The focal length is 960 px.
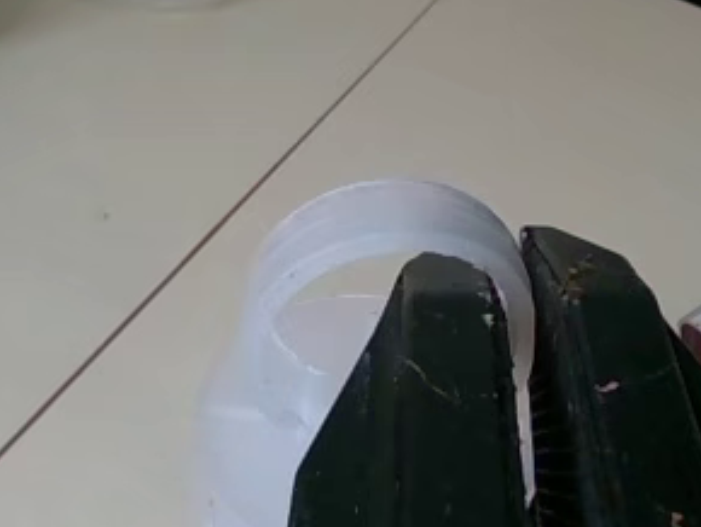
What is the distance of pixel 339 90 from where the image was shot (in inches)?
21.49

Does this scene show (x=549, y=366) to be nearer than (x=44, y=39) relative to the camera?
Yes

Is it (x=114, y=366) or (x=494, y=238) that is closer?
(x=494, y=238)

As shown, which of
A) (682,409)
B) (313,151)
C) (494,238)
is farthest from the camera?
(313,151)

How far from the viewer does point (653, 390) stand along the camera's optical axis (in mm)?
69

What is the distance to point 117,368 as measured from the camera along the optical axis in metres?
0.370

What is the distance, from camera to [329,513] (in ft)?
0.214

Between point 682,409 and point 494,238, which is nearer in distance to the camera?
point 682,409

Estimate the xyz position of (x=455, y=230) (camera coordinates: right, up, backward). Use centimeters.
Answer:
(1.1, 0.3, -9.7)

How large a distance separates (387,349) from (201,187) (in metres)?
0.391

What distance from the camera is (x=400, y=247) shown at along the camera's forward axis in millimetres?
98

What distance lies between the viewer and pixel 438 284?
81mm

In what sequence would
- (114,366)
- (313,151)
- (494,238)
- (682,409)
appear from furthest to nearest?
1. (313,151)
2. (114,366)
3. (494,238)
4. (682,409)

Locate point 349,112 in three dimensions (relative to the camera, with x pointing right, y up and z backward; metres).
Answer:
(0.000, 0.085, -0.531)

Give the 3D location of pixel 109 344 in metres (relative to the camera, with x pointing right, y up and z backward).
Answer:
(-0.092, -0.031, -0.377)

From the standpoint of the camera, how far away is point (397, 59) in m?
0.586

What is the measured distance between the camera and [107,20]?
540 mm

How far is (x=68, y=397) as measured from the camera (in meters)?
0.355

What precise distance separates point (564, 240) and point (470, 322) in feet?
0.061

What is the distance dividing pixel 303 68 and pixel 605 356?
497 millimetres

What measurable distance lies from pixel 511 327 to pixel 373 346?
1.9 cm

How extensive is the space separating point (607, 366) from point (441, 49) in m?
0.560

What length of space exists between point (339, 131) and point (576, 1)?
1.075ft
